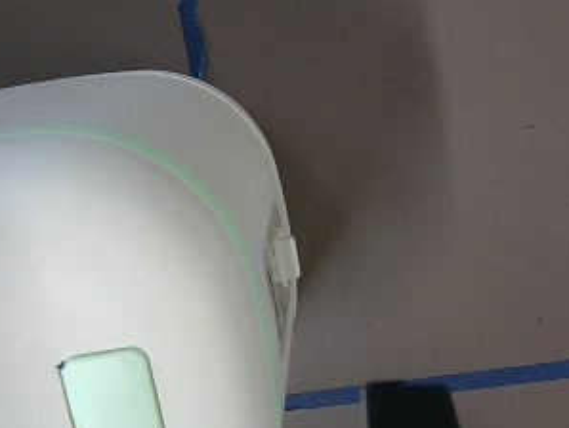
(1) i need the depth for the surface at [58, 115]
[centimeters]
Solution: 30.1 cm
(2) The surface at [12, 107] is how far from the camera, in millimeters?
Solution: 332 mm
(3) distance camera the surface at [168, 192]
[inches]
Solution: 10.6 in
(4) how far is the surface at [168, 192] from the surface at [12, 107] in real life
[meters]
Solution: 0.096 m
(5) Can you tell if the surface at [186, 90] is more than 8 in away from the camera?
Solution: yes
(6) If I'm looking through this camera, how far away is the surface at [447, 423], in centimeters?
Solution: 14.5 cm
